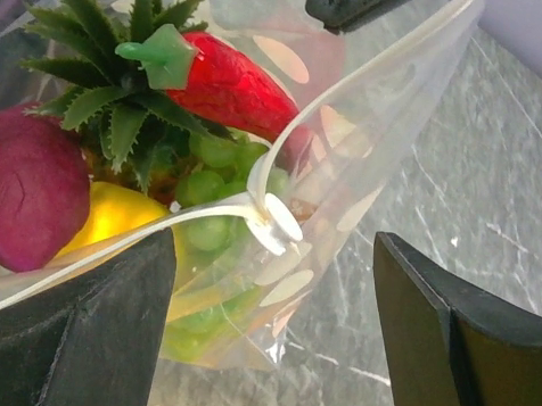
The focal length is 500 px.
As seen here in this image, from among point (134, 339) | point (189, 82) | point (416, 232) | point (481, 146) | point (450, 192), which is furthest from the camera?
point (481, 146)

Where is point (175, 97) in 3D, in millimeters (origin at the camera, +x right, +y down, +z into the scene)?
(-33, -37, 172)

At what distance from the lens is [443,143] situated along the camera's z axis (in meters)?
0.60

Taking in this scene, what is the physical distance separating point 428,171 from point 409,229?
0.268 feet

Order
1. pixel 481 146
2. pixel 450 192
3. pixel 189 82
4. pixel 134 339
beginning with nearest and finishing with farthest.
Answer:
pixel 134 339, pixel 189 82, pixel 450 192, pixel 481 146

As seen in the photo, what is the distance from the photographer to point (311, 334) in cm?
47.4

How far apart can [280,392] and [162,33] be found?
1.210 ft

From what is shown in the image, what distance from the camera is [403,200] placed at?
0.56 m

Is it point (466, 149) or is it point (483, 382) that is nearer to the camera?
point (483, 382)

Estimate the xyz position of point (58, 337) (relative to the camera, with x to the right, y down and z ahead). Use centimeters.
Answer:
(-3.4, 2.1, 8.1)

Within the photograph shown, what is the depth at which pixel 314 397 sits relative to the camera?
46.5 centimetres

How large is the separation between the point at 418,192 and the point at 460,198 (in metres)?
0.07

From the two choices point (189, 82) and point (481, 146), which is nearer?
point (189, 82)

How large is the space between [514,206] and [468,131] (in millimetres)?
120

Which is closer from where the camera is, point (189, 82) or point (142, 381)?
point (142, 381)

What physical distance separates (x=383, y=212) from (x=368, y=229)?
0.03 m

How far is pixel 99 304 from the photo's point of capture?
0.317 ft

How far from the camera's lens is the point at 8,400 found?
0.07 m

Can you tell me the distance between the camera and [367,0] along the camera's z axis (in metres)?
0.13

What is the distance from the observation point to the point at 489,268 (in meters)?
0.60

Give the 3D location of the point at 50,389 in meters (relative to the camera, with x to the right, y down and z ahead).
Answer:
(-0.034, 0.029, 0.078)

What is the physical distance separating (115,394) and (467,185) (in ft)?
1.91

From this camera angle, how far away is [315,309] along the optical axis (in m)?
0.48
